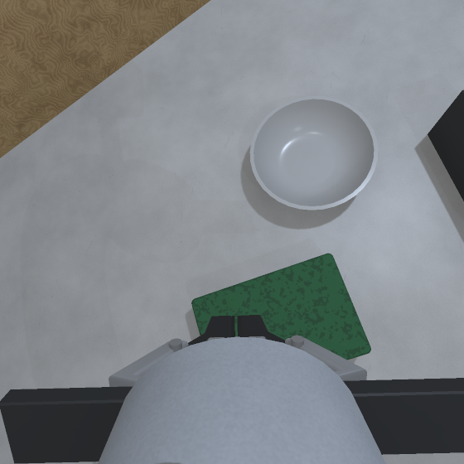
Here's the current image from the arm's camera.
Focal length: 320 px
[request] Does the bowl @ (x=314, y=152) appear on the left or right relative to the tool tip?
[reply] The answer is right.
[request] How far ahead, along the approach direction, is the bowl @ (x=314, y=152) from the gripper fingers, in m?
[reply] 0.160 m ahead.
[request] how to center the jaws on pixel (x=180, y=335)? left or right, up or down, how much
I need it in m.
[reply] Approximately 0.044 m left and 0.073 m down.
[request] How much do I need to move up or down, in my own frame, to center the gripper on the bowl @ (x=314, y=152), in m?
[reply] Target offset 0.072 m up.
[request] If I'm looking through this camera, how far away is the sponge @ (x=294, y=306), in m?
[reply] Depth: 0.229 m.
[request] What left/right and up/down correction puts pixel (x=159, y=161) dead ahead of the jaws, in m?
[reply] Shift 0.070 m left and 0.063 m up.
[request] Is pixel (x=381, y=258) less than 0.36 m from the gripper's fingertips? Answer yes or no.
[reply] yes
